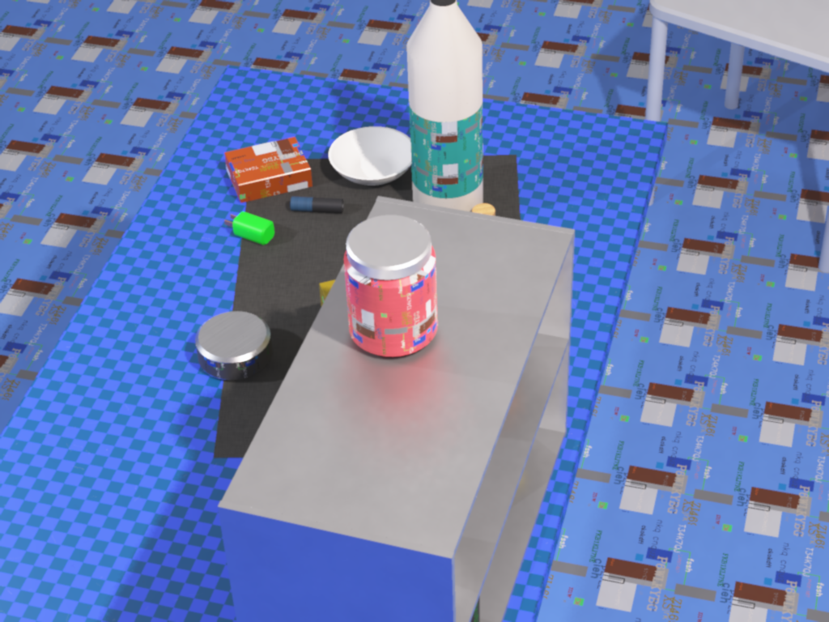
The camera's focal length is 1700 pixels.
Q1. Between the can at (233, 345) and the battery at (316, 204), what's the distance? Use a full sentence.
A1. Measured in 3D, the distance from the can at (233, 345) to the battery at (316, 204) is 0.3 m.

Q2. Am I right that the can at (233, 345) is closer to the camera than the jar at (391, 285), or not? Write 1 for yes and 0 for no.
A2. 0

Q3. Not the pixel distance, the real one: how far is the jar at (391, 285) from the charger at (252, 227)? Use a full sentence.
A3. The distance of the jar at (391, 285) from the charger at (252, 227) is about 0.6 m.

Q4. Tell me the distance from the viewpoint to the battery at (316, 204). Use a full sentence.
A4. Relative to the camera, the battery at (316, 204) sits at a depth of 2.1 m.

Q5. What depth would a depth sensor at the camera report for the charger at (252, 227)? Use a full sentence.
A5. In this image, the depth of the charger at (252, 227) is roughly 2.1 m.

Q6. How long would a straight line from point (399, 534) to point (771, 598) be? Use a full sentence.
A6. Point (399, 534) and point (771, 598) are 1.4 m apart.

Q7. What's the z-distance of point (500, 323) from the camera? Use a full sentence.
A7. The camera sees point (500, 323) at a depth of 1.6 m.

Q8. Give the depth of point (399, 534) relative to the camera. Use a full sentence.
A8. The z-distance from the camera to point (399, 534) is 1.4 m.

